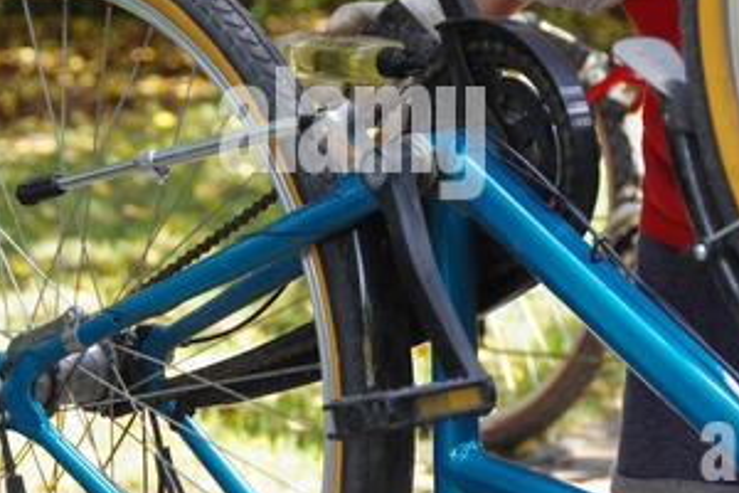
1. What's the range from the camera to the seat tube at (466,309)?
about 1.62 m
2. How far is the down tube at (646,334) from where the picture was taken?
about 1.48 m
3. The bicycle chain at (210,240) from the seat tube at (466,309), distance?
about 0.25 m
